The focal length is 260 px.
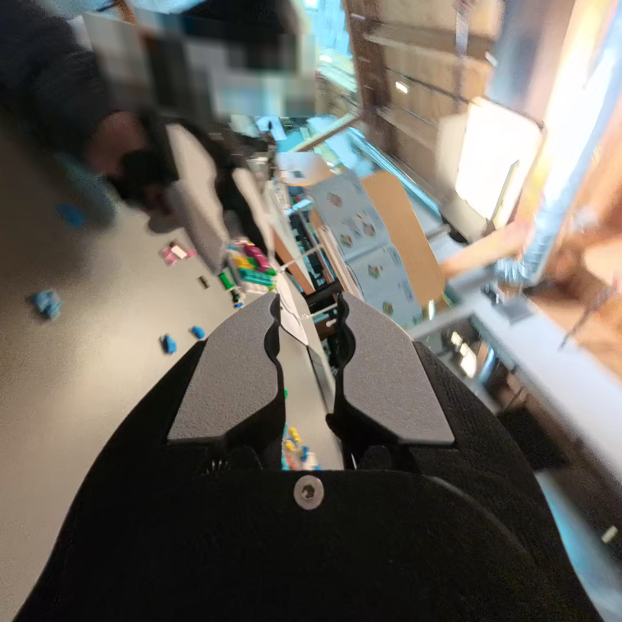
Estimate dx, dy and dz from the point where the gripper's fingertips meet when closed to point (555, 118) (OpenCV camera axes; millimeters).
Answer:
(1852, -1450, 1834)

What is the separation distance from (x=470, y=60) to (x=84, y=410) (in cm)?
429.9

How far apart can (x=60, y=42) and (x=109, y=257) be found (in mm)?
138

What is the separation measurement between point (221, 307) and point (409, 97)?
6.272 meters

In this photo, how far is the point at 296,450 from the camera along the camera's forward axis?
33.5 centimetres

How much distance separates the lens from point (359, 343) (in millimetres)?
91

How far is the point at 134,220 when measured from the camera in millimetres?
250

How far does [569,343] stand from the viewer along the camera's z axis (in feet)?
10.663

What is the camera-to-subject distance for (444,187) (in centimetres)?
86.3

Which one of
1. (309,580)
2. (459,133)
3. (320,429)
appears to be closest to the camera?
(309,580)

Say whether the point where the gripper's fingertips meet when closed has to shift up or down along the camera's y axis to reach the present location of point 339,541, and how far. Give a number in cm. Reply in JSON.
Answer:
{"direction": "down", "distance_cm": 4.8}

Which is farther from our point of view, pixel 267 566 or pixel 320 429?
pixel 320 429

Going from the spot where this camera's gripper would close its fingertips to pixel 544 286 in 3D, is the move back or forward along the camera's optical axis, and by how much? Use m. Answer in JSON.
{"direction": "forward", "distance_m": 3.475}

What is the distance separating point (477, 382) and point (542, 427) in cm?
278.0

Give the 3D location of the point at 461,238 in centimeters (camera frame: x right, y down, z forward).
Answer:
(124.2, -59.4, 214.9)

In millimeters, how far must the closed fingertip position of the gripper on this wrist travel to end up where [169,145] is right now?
119

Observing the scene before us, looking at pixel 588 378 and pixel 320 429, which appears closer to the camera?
pixel 320 429

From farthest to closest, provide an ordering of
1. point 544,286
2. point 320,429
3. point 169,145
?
point 544,286 → point 320,429 → point 169,145

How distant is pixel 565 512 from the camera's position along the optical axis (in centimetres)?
264.0

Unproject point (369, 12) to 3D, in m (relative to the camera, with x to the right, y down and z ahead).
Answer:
(0.976, -5.018, 4.381)

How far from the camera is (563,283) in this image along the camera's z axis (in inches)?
135.73

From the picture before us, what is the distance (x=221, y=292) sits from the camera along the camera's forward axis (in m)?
0.352

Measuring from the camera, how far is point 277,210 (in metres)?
1.003

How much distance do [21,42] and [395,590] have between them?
0.310 metres

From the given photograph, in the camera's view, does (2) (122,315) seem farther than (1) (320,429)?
No

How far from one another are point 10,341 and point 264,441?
13.9 cm

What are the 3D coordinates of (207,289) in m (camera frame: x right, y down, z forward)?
(-0.127, -0.026, 0.321)
